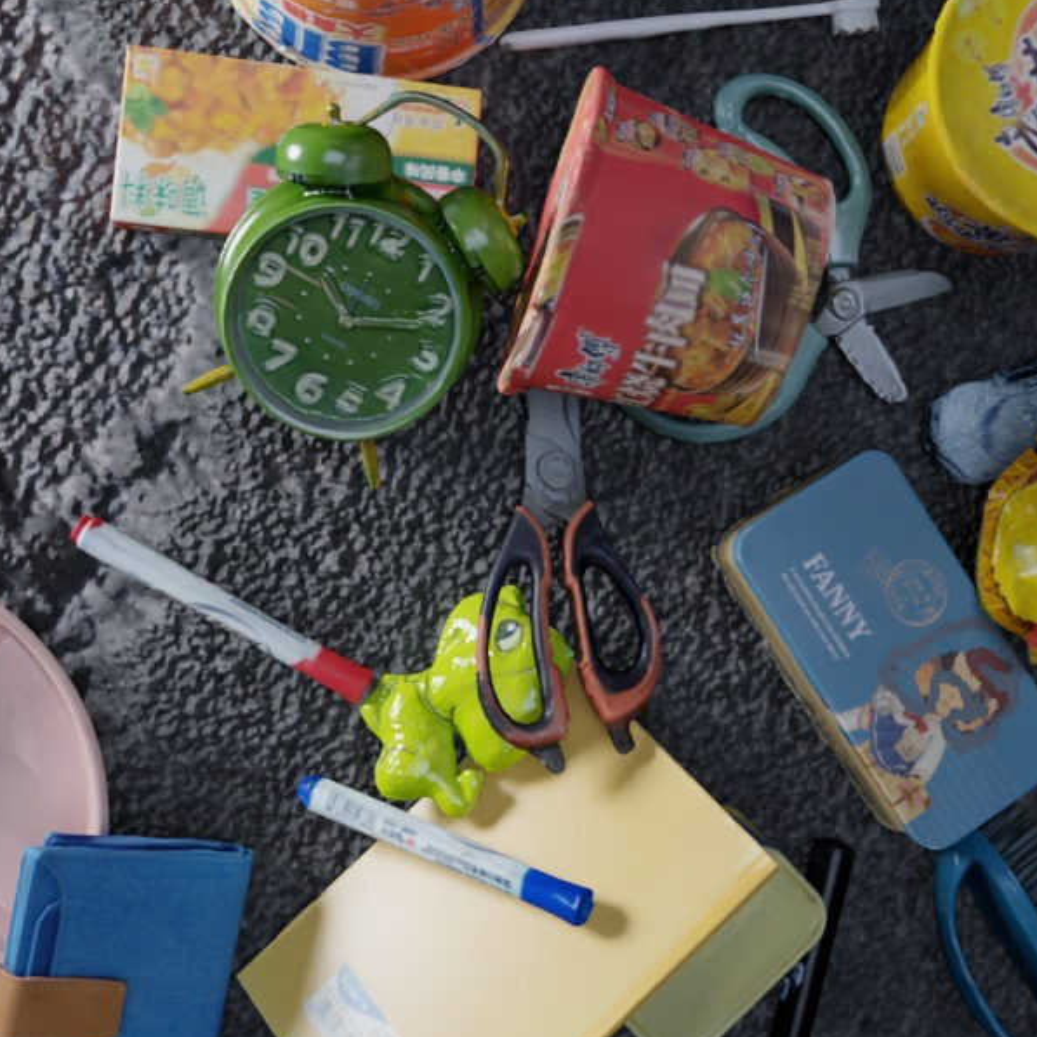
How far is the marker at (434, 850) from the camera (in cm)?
68.0
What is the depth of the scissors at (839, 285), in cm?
73.7
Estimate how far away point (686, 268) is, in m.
0.608
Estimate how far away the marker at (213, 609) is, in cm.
70.5
